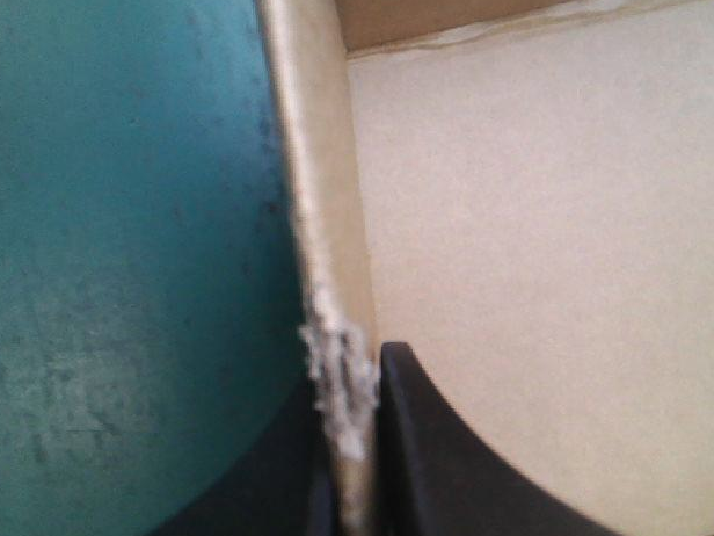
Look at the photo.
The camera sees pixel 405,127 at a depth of 17.3 cm.
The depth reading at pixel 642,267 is 18.1 cm.
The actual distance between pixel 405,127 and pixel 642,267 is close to 8.6 cm.
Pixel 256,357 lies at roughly 17.9 cm from the camera.
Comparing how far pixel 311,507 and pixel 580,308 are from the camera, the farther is pixel 580,308.
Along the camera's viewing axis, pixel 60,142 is 16.6 cm out.
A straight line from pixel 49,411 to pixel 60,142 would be 8.2 cm long.
